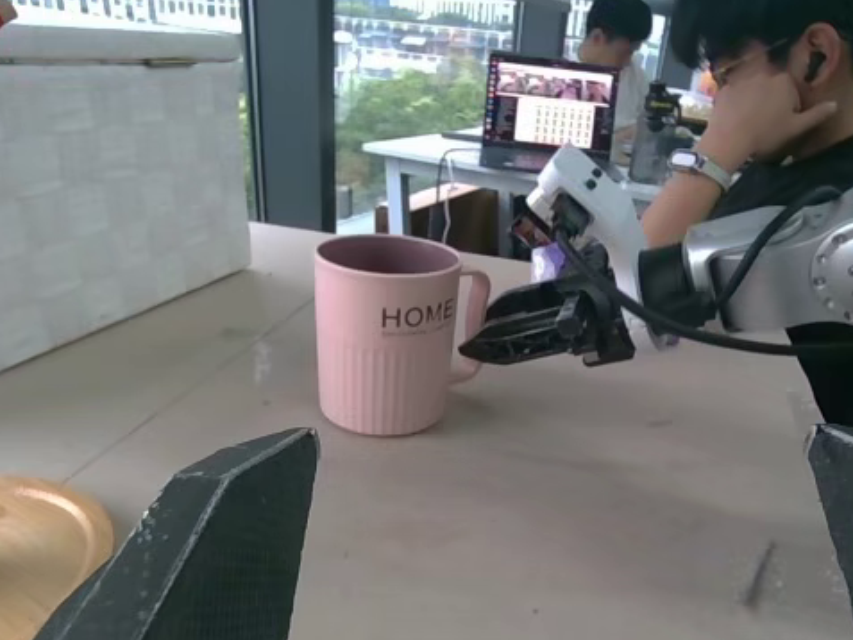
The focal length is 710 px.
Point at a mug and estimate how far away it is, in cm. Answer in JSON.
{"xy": [387, 290], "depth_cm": 35.1}
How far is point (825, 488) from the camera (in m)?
0.099
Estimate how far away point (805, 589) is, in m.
0.323
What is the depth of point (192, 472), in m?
0.078
